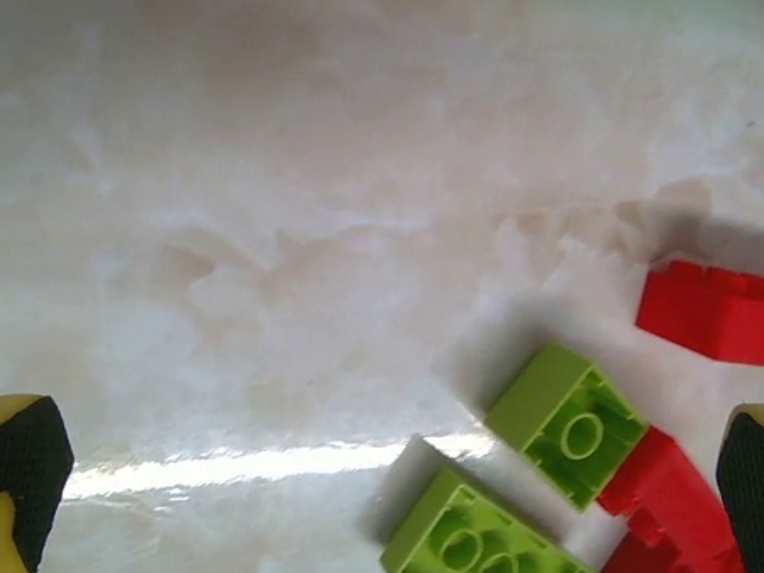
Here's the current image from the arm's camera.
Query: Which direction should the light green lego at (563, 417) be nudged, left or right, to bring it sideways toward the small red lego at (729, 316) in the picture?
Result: Right.
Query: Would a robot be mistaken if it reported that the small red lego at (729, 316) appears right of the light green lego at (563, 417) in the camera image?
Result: No.
